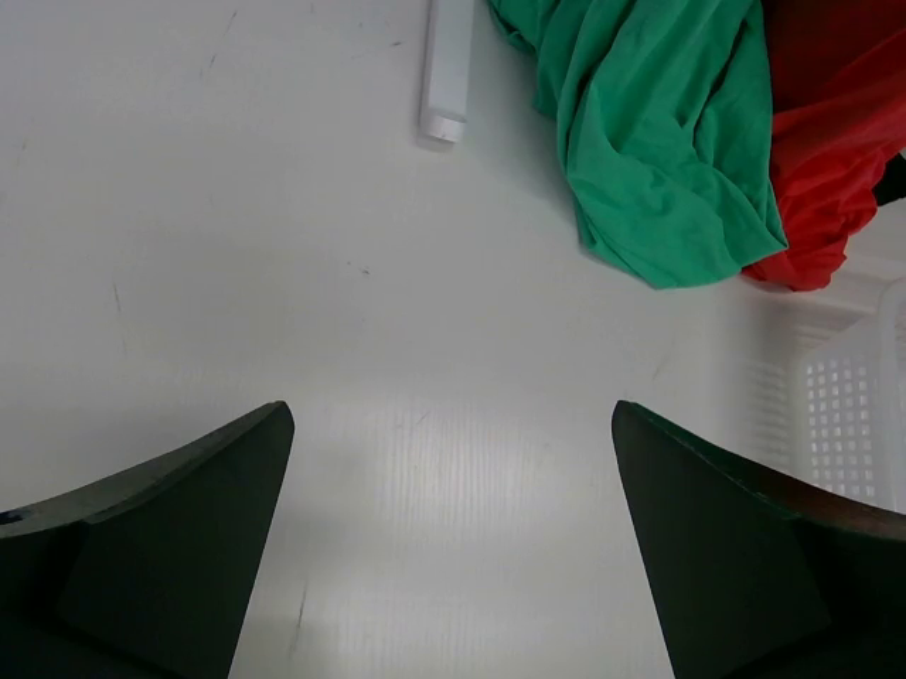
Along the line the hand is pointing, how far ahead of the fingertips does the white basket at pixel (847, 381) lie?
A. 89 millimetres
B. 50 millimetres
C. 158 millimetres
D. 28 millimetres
C
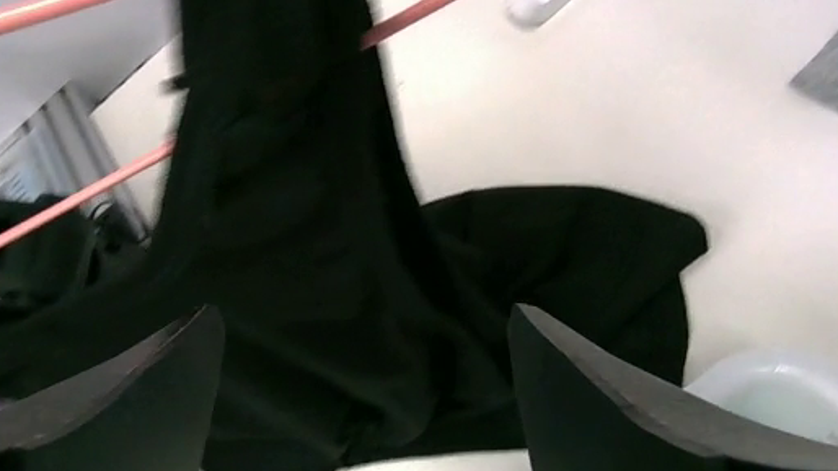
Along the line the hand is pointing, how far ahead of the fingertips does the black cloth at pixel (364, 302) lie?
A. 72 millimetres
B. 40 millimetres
A
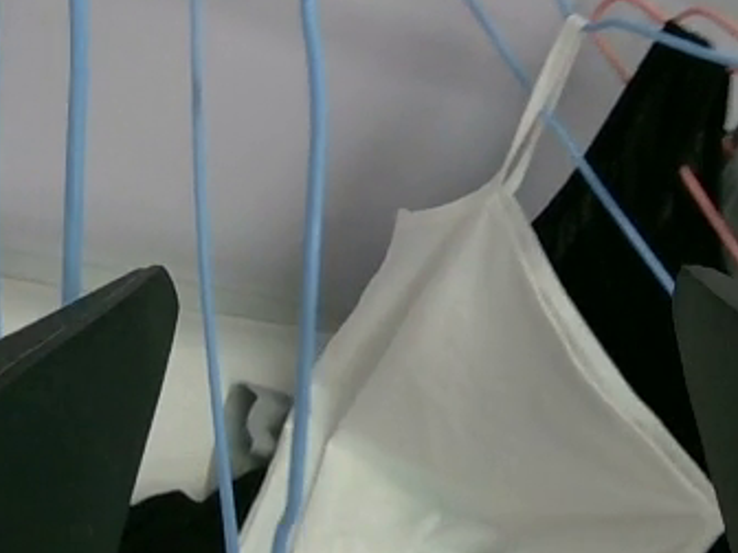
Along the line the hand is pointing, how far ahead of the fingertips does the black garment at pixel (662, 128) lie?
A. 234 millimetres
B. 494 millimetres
A
